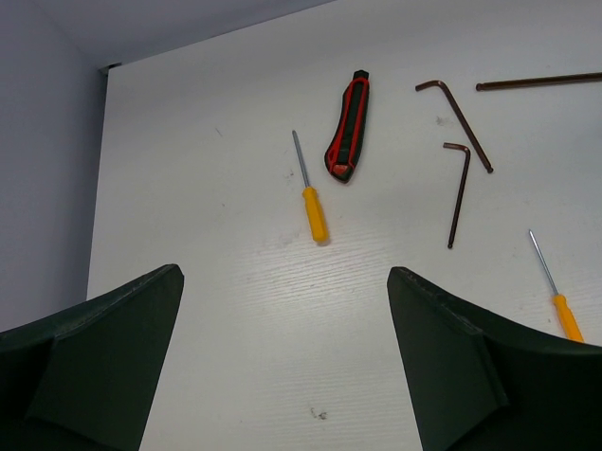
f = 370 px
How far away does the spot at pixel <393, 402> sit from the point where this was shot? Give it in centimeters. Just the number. 34.6
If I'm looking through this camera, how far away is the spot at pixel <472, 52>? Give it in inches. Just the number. 18.6
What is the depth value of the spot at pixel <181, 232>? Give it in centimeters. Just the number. 47.1
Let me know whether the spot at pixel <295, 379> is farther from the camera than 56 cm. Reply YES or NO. NO
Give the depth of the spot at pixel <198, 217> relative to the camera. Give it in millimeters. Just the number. 474
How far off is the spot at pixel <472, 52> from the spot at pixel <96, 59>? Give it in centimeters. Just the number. 59.4
